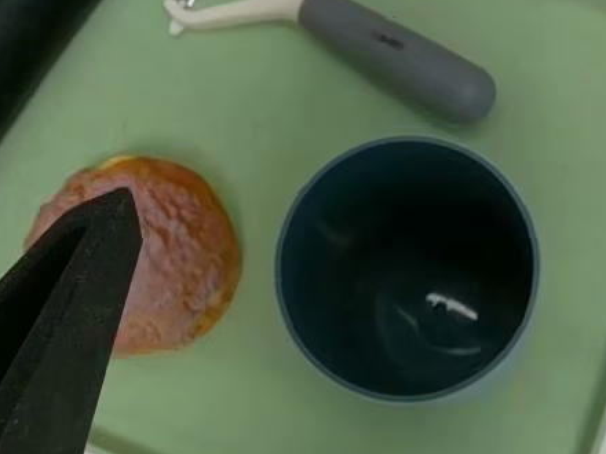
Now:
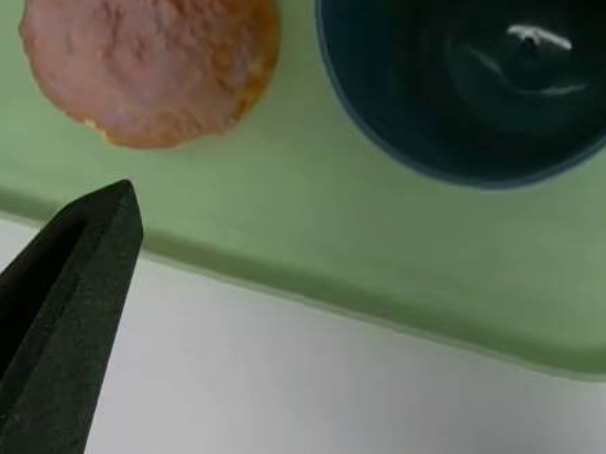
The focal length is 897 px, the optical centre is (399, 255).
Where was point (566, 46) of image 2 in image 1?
[472, 316]
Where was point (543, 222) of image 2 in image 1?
out of view
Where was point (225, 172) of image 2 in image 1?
[173, 384]
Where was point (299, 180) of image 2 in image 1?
[237, 398]
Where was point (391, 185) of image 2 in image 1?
[315, 411]
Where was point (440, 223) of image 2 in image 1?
[352, 448]
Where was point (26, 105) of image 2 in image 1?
hidden
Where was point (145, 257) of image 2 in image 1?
[88, 450]
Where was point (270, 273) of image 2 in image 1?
out of view
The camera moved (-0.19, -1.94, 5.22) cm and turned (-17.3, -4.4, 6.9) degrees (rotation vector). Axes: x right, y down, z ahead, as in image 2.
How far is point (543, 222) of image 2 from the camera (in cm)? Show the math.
Match in image 1: out of view, so can't triangulate
Estimated depth ≈ 27.9 cm
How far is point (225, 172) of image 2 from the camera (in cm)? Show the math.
Match in image 1: (173, 384)
Lens distortion: small
Without the rotation = (173, 384) rotated by (17.3, 4.4, -6.9) degrees = (246, 134)
Shift in y = 134 - 172 = -38 px
Pixels from centre = 134 - 255 = -121 px
Depth = (focal length × move down - pixels from centre × move ahead) / shift = (897 × (-1.94) - (-121) × 5.22) / (-38) = (-1740.18 - (-631.62)) / (-38) = -1108.56 / (-38) = 29.2 cm
